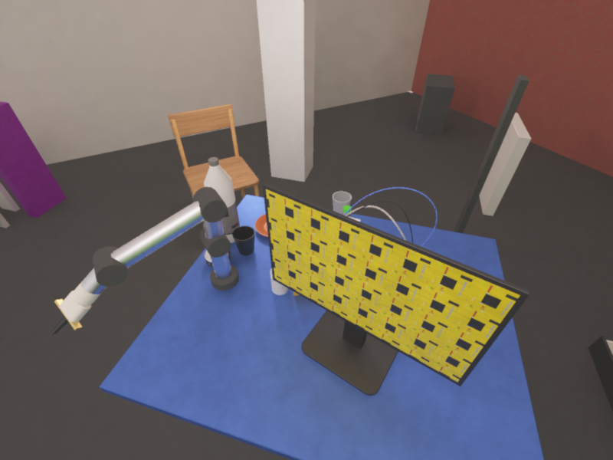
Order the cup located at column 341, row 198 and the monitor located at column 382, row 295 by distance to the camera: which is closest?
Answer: monitor
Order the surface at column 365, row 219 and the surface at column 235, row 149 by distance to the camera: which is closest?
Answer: surface at column 365, row 219
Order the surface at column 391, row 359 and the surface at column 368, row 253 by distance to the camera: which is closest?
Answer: surface at column 368, row 253
